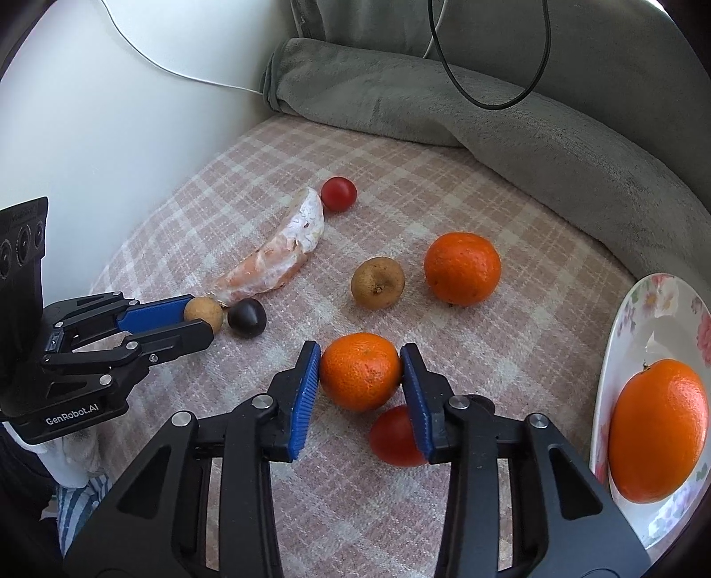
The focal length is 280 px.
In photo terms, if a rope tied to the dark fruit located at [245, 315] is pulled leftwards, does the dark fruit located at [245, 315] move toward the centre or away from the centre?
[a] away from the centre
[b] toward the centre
a
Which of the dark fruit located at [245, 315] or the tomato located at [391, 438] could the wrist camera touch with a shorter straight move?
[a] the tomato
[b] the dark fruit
a
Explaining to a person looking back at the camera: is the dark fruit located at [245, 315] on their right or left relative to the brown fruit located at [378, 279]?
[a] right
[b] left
a
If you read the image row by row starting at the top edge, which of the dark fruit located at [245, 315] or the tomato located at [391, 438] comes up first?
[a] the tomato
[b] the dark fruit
b
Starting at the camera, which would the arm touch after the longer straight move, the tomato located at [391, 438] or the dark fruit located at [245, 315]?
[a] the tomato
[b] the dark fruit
b
